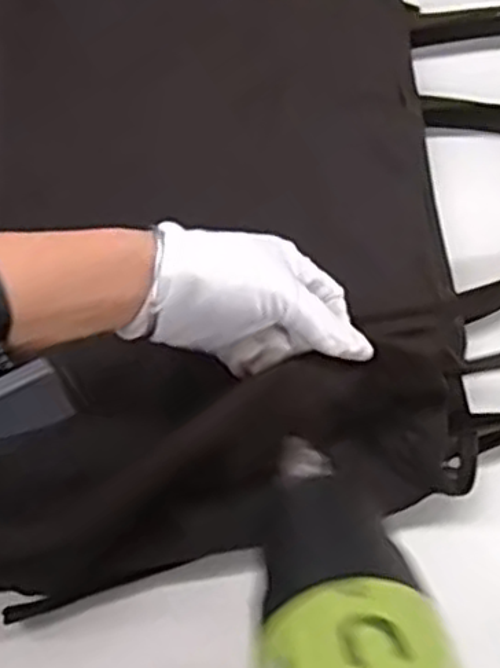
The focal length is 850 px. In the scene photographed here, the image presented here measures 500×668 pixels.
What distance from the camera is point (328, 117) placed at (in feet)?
1.850

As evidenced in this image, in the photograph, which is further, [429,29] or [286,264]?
[429,29]

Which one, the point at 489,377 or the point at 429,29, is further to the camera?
the point at 429,29

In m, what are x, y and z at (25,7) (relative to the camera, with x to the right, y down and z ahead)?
(-0.150, -0.219, 0.567)

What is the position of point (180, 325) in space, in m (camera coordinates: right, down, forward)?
(-0.035, -0.005, 0.437)

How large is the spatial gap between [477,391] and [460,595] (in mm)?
115

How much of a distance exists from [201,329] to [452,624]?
0.207 metres

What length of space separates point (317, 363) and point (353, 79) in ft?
0.737

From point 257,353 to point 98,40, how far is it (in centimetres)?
26.0

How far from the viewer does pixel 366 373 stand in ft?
1.473

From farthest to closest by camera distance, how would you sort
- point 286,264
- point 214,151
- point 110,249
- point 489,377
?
point 214,151, point 489,377, point 286,264, point 110,249

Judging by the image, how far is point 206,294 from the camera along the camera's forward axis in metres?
0.417

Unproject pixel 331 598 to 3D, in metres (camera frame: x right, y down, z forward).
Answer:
(0.028, 0.089, 0.298)

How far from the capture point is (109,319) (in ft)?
1.384

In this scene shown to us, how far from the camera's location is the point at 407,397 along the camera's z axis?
0.475m

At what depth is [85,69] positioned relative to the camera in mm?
568

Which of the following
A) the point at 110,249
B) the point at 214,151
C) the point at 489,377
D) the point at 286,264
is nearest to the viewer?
the point at 110,249

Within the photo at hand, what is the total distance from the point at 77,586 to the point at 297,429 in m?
0.146

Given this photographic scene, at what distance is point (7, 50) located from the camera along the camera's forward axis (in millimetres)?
559

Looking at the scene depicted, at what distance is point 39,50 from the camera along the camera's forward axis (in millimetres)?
562

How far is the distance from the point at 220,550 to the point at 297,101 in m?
0.296

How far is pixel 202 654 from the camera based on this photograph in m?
0.466

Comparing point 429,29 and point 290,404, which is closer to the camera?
point 290,404
